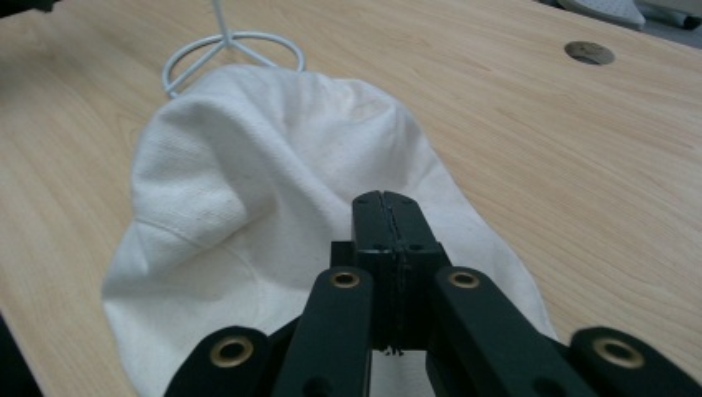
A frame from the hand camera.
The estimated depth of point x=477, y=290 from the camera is 69 mm.
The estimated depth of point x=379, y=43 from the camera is 387 mm.
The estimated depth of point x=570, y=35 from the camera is 403 mm.
